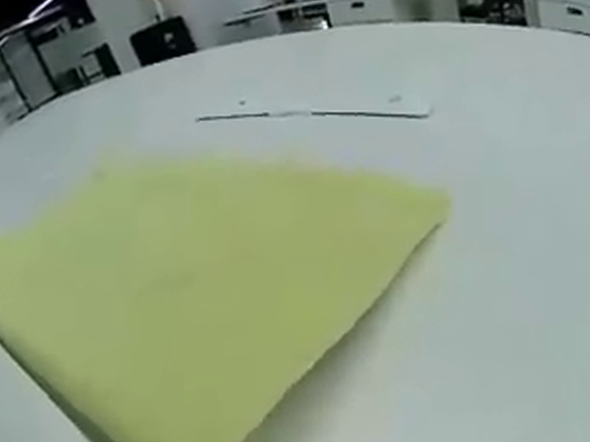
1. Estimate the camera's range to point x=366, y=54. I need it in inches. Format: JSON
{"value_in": 25.3}
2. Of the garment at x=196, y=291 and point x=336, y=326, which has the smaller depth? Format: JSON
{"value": "point x=336, y=326"}
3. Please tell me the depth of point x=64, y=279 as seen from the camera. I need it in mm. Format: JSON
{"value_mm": 260}
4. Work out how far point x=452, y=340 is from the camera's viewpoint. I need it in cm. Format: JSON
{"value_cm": 16.1}
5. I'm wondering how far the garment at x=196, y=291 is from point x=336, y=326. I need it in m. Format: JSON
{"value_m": 0.079}
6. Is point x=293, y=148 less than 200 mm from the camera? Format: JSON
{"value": false}
